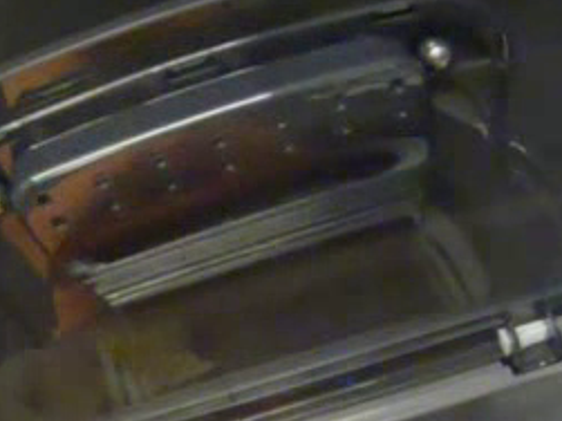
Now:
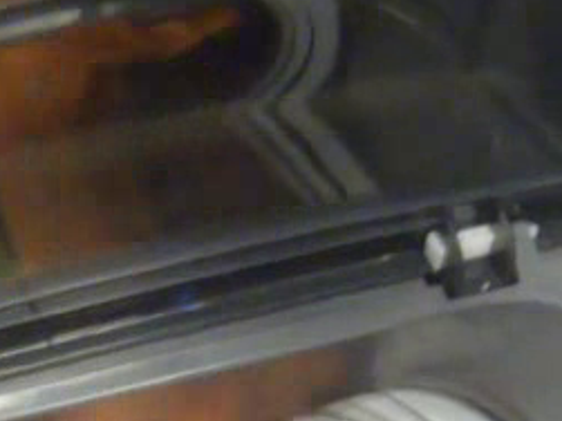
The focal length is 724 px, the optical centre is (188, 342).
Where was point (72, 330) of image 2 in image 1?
[258, 412]
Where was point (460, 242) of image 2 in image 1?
[519, 334]
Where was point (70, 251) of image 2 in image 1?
[254, 361]
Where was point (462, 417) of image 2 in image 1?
out of view
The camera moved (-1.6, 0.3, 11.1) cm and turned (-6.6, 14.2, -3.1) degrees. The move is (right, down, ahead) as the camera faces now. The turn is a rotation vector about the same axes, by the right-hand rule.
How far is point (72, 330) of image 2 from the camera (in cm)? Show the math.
In image 1: (258, 412)
Lens distortion: too large to triangulate
Depth ≈ 24.7 cm
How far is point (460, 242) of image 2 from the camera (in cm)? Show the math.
In image 1: (519, 334)
Lens distortion: too large to triangulate
Depth ≈ 23.1 cm
